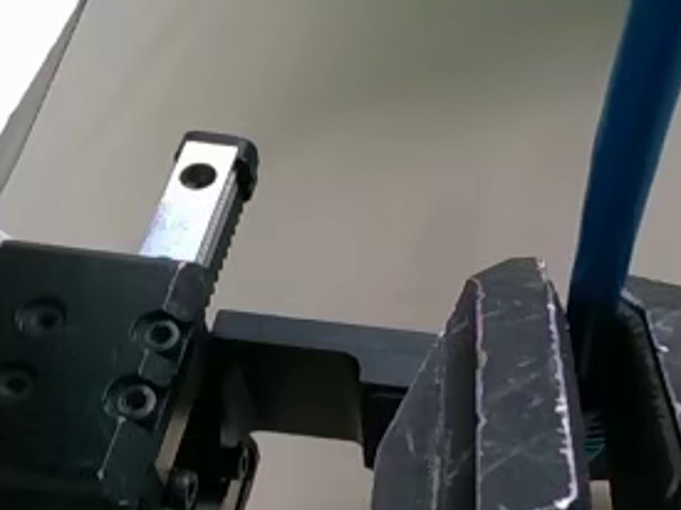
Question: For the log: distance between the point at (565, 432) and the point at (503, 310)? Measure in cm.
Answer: 2.0

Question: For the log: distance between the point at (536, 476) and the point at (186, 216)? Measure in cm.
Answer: 8.6

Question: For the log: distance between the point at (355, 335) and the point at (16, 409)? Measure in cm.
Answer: 4.8

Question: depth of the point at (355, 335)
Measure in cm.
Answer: 14.4

